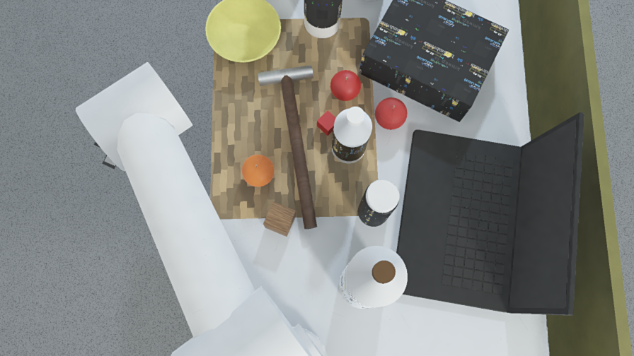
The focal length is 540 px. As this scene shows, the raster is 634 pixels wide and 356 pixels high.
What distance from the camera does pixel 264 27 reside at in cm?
113.7

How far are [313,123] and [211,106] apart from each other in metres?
0.972

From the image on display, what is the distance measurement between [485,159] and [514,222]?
13.5 cm

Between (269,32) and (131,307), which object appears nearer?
(269,32)

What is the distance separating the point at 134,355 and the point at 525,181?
4.453ft

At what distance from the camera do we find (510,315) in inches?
39.56

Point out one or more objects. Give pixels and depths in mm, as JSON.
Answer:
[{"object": "block", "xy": [279, 219], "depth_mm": 997}, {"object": "box", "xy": [433, 54], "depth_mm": 1038}, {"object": "laptop", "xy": [494, 220], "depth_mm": 1035}, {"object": "bottle", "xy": [351, 135], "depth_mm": 938}]

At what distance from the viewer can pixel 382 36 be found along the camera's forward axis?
1046mm

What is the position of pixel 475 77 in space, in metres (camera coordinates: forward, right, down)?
(1.027, 0.301, -0.191)

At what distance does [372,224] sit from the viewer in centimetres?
101.0

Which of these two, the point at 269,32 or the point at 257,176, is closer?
the point at 257,176

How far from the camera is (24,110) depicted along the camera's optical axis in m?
1.964

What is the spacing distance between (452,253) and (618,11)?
1611 mm

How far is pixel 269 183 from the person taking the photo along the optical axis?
1.061m

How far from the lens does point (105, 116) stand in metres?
0.657

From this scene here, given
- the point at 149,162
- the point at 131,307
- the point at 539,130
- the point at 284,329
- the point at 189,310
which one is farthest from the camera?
the point at 131,307

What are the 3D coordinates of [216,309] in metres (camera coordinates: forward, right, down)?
(0.524, -0.097, 0.128)

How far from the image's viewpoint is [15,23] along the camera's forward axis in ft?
6.723
